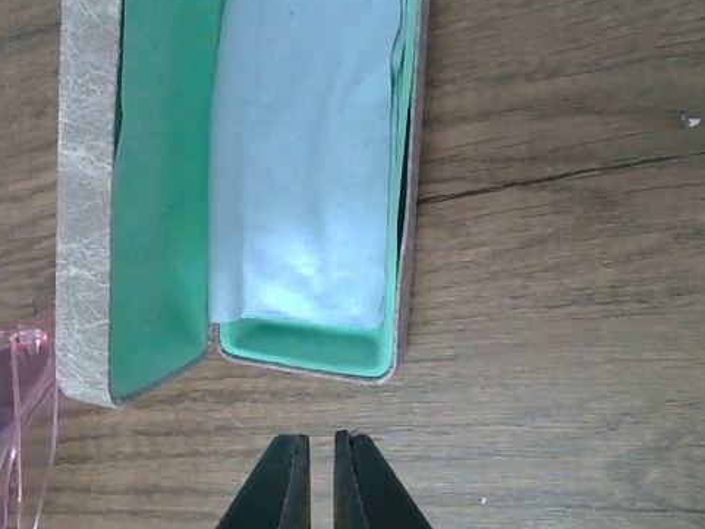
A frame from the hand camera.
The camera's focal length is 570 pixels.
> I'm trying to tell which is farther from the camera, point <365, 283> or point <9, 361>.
point <9, 361>
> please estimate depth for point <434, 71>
19.0 cm
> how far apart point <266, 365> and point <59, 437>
12.1 cm
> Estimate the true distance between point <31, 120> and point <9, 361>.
11.0 cm
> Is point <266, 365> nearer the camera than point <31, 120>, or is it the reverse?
point <266, 365>
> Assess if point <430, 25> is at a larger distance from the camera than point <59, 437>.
no
